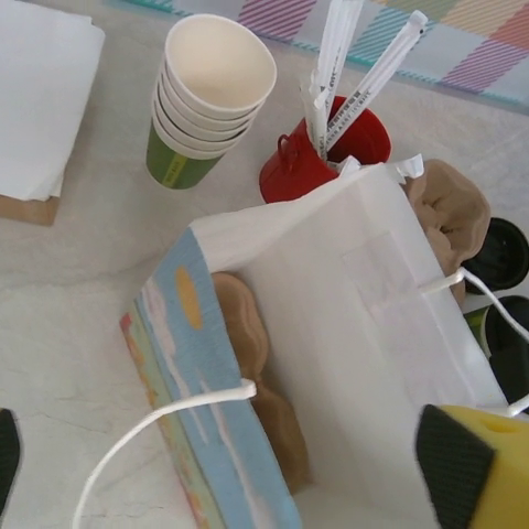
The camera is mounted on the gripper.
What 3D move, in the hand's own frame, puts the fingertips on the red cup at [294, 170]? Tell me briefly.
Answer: It's 8.2 cm right, 3.3 cm down and 36.7 cm forward.
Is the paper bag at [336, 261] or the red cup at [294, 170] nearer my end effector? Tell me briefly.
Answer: closer: the paper bag
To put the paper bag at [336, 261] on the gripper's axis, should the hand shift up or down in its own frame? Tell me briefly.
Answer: It's down.
